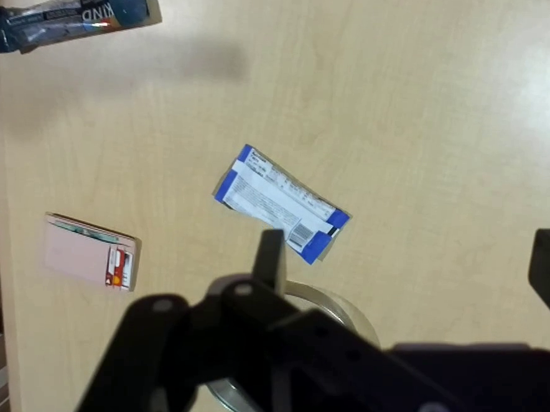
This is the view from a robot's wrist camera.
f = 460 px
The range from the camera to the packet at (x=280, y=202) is 20 inches.
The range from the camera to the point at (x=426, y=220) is 19 inches.
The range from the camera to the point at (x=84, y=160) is 22 inches.
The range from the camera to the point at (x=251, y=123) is 19 inches.
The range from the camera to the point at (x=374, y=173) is 19 inches.
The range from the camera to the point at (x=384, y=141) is 18 inches.
